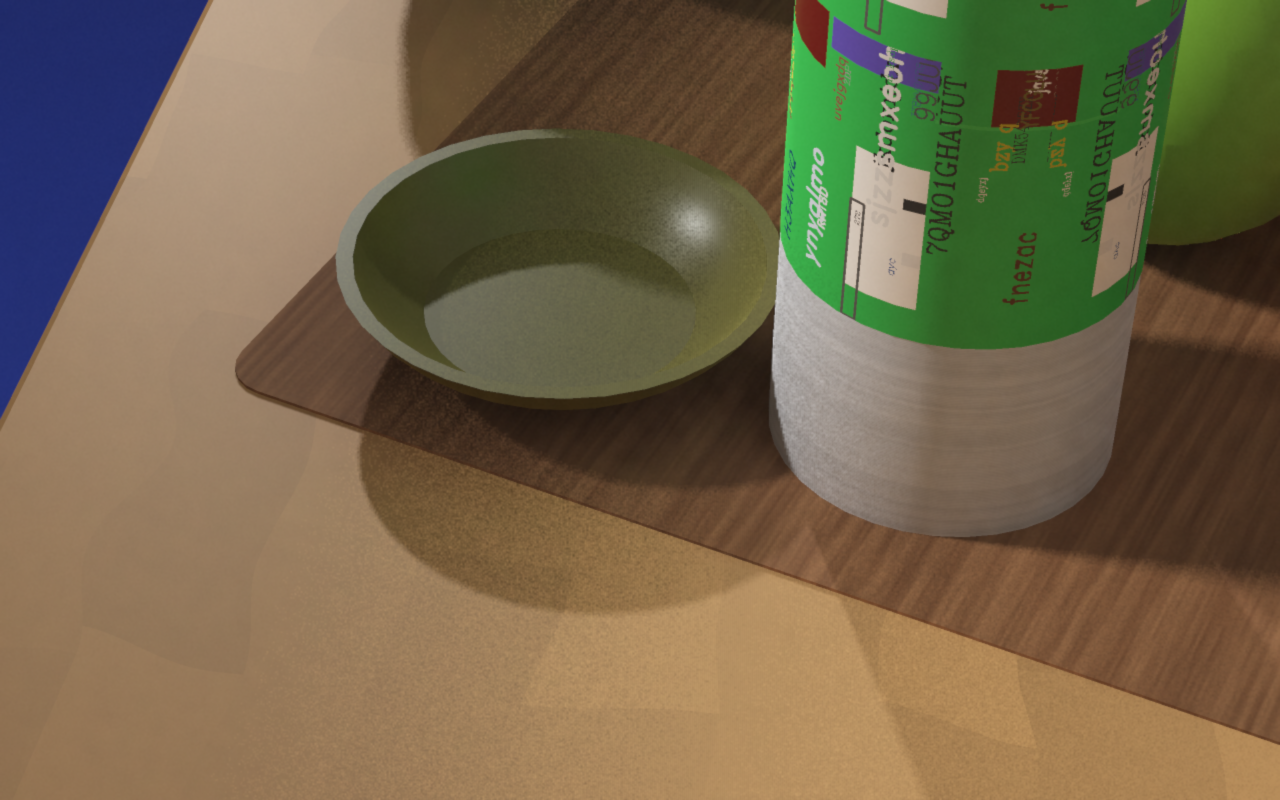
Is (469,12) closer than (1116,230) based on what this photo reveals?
No

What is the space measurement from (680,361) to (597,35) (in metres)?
0.12

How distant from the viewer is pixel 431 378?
502 mm

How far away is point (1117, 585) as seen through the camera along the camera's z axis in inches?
19.09

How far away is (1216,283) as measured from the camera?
54.9 centimetres

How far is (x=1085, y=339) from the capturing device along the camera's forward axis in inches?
18.66

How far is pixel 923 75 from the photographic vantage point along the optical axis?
0.44m

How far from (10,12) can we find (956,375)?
198.1 cm

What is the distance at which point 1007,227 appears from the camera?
0.45 m

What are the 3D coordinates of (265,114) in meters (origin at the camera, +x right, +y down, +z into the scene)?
(-0.074, -0.056, 0.585)

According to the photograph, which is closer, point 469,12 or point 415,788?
point 415,788

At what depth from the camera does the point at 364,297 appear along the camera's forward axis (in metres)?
0.52

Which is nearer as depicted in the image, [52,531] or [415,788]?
[415,788]

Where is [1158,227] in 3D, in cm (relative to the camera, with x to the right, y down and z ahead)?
(9.4, -3.1, 53.5)

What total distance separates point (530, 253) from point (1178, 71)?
121 millimetres

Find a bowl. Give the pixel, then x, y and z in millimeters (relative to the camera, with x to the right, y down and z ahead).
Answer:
(559, 267), at (-15, -24, 541)

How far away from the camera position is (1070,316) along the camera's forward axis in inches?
18.42
